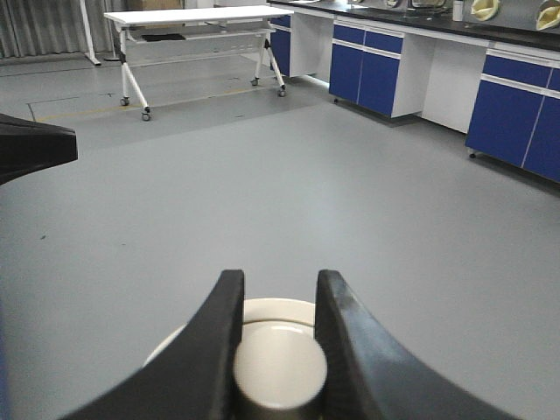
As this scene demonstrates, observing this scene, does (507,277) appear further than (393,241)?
No

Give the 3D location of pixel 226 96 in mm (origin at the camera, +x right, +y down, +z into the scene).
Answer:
(-499, -907, 3991)

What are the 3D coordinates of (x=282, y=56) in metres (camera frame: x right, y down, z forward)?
(0.017, -1.385, 4.332)

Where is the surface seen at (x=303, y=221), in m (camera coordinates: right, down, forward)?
(0.110, 0.130, 2.098)

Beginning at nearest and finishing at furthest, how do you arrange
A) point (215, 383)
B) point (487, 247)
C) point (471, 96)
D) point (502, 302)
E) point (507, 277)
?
point (215, 383) → point (502, 302) → point (507, 277) → point (487, 247) → point (471, 96)

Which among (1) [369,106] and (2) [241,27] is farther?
(2) [241,27]

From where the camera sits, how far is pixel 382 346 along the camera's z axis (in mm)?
82

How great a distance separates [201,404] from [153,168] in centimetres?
265.9

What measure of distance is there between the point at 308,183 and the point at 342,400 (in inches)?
94.44

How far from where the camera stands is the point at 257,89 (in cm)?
420.1

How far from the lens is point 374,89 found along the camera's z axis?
3.366 m

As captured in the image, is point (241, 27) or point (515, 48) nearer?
point (515, 48)

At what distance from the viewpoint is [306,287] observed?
167.2cm

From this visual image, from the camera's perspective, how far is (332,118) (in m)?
3.479

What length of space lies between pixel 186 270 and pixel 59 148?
4.914ft

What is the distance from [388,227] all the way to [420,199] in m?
0.367

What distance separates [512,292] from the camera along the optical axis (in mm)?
1660

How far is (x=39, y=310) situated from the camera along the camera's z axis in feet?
5.066

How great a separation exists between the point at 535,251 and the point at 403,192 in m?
0.700

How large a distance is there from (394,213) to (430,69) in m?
1.603

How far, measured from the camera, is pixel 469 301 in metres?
1.616

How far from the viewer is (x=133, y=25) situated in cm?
310.3

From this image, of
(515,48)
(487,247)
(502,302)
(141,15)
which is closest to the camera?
(502,302)
